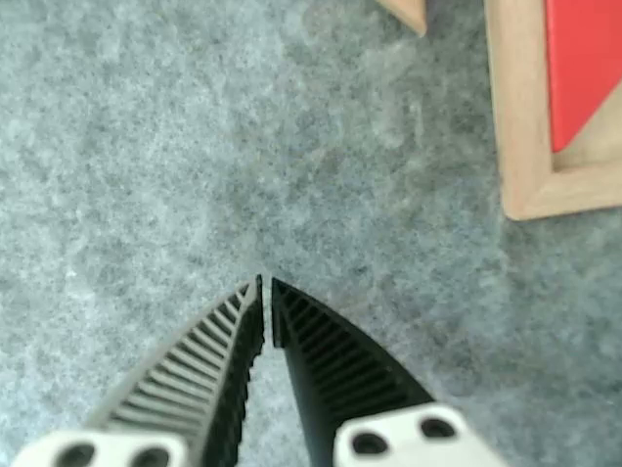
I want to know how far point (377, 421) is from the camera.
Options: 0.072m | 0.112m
0.072m
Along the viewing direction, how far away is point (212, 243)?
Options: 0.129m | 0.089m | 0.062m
0.129m
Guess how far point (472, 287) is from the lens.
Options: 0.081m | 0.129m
0.129m
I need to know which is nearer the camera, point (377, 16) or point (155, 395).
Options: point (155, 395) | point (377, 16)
point (155, 395)
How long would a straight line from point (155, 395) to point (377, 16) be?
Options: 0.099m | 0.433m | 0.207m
0.099m
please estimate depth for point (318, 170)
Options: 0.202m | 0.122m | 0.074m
0.122m
